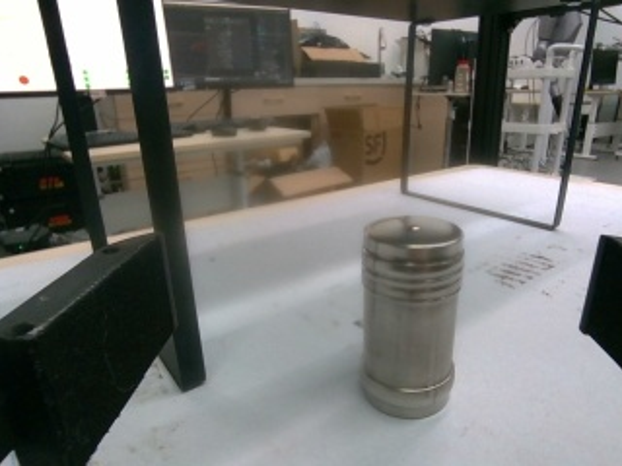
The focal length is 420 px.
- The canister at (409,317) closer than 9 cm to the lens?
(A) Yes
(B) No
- B
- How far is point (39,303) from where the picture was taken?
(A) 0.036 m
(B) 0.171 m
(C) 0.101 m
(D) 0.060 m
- D
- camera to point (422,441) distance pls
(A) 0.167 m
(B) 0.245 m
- A
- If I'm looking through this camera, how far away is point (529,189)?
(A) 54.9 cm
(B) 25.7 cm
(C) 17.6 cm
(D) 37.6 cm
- A
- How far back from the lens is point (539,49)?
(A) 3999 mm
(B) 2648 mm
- B
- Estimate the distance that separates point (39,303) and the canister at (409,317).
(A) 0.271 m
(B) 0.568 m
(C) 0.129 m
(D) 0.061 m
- C
